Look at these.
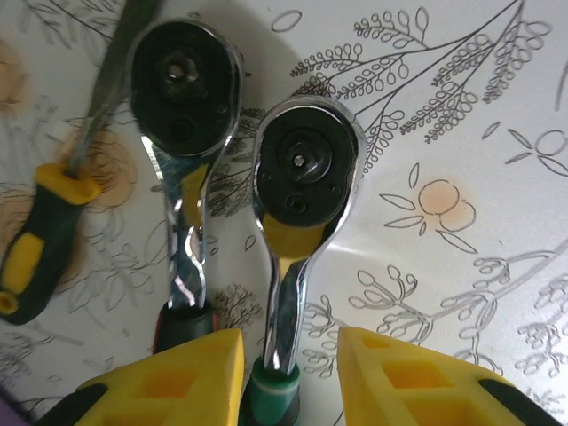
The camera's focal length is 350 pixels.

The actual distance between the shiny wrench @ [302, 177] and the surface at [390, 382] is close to 4.7 centimeters.
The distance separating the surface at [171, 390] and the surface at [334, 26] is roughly 9.0 centimeters.
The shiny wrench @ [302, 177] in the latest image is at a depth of 8.2 centimeters.
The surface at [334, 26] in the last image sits 8.4 centimeters from the camera.
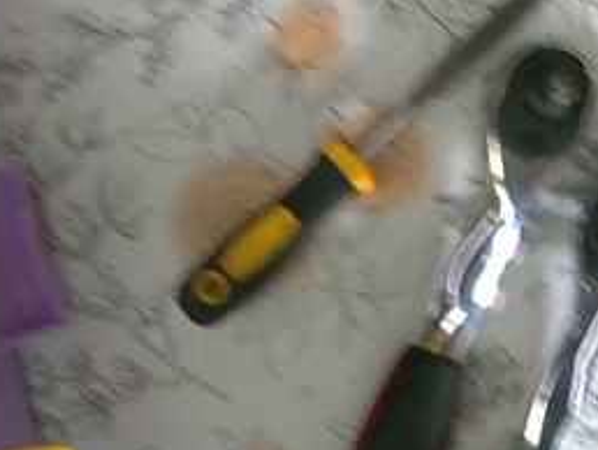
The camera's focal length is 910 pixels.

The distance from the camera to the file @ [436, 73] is 23.5 centimeters.
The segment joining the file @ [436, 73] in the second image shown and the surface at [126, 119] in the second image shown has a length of 8.9 centimeters.
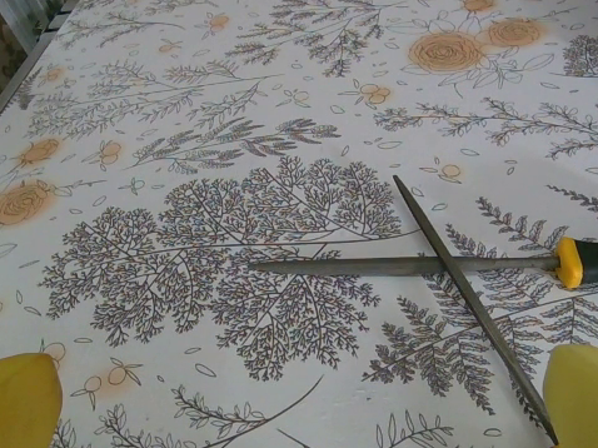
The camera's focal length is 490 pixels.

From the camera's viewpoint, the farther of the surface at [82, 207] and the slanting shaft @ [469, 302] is the surface at [82, 207].
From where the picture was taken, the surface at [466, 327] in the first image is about 10.9 centimeters away.
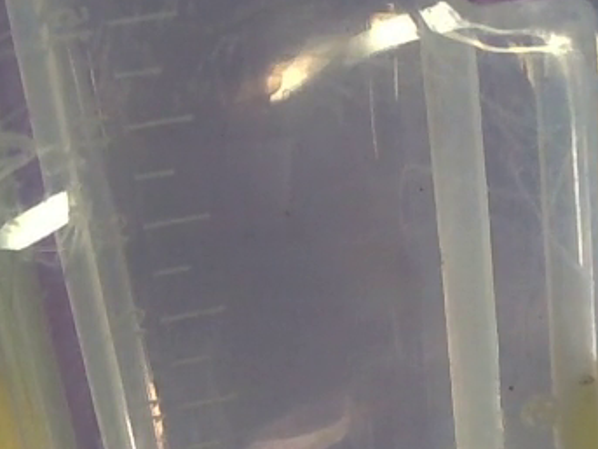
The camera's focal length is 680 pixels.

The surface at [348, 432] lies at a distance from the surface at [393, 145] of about 8.7 centimeters.
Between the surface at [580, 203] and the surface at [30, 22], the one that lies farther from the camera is the surface at [580, 203].
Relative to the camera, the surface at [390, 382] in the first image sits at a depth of 6.4 centimeters.
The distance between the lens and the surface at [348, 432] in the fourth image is 21.0 centimeters.
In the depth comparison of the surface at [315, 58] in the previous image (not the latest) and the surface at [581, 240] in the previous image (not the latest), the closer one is the surface at [581, 240] in the previous image (not the latest).
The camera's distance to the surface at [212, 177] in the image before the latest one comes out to 23.5 centimeters.
